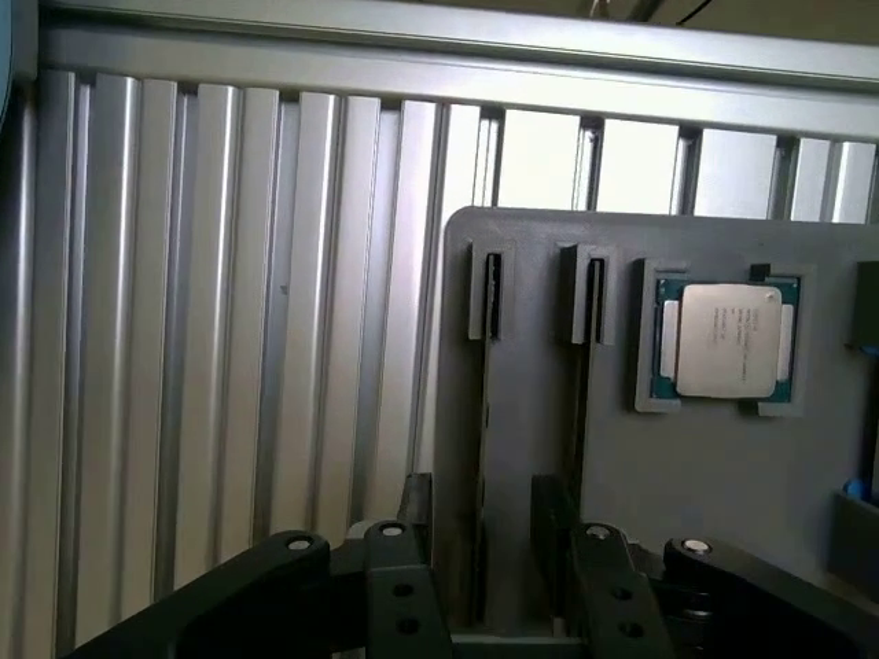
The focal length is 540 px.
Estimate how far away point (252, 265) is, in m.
0.21
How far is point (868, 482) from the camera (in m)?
0.21
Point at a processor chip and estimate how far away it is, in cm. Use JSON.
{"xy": [731, 321], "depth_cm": 19.7}
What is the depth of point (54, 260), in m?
0.21
